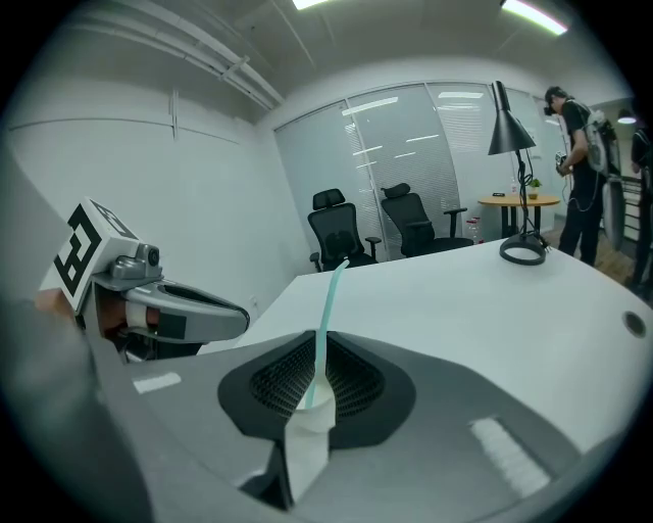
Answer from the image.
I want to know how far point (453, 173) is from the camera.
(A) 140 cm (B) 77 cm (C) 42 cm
(A)
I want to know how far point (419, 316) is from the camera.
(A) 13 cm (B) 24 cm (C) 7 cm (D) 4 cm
(B)
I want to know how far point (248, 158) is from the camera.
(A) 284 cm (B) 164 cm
(B)
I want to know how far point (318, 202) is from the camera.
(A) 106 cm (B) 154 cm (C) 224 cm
(B)
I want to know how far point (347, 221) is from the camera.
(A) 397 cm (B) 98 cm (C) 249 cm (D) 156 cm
(D)
